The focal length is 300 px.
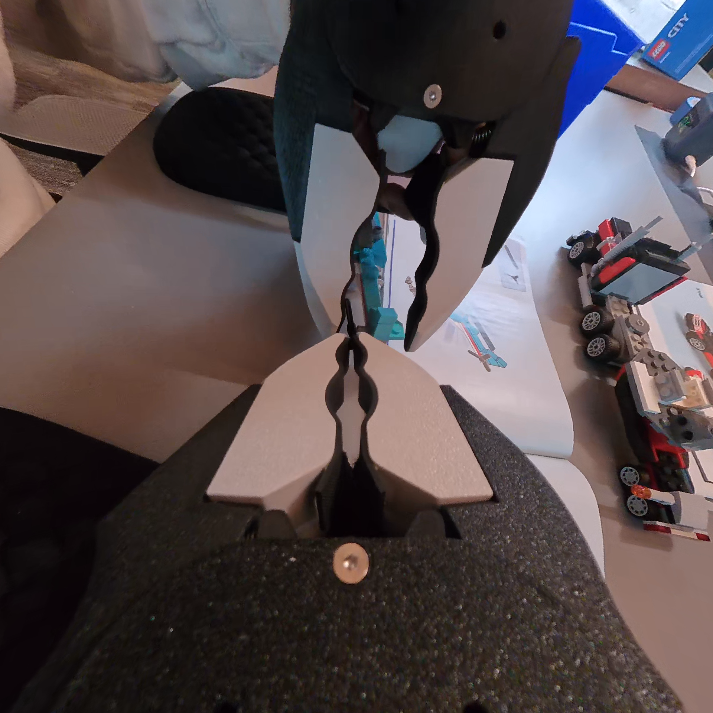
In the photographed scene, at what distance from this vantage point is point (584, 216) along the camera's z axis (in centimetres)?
31.6

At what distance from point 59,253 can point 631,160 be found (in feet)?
2.042

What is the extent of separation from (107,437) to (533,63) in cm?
22.3

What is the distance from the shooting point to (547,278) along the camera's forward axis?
25.9cm

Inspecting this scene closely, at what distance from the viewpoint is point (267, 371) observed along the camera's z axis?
0.572 feet

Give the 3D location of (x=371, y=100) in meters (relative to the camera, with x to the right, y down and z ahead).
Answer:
(0.005, -0.086, 0.101)

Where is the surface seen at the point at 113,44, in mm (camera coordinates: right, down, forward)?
(-173, -222, 213)

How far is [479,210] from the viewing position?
0.117 m

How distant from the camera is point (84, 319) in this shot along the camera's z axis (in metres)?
0.168

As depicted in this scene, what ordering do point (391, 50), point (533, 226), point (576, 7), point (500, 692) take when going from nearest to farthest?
point (500, 692) → point (391, 50) → point (533, 226) → point (576, 7)

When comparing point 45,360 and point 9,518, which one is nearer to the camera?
point 9,518

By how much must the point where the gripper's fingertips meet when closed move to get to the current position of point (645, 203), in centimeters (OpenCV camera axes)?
(34.4, -17.3, 21.0)

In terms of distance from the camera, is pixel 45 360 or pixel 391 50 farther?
pixel 45 360

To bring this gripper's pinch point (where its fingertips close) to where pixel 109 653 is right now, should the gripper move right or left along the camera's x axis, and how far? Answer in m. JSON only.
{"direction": "left", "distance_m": 0.032}

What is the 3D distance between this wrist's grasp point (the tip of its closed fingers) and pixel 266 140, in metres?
0.202

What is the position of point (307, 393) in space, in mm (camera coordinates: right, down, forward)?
(-15, 11, 92)

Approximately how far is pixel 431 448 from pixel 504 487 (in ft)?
0.057

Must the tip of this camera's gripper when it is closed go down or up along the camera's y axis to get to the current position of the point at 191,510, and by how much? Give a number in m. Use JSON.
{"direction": "down", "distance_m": 0.040}

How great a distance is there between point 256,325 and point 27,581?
137 mm

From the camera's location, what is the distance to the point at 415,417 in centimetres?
8.4

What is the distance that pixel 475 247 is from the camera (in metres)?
0.125

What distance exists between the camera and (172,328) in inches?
6.89

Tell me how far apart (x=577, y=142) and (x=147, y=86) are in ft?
5.706

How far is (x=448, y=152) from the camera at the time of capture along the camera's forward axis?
0.119 meters

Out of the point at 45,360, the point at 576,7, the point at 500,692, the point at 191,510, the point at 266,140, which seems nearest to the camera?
the point at 500,692

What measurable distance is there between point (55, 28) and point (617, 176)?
562mm

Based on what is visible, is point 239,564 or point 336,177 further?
point 336,177
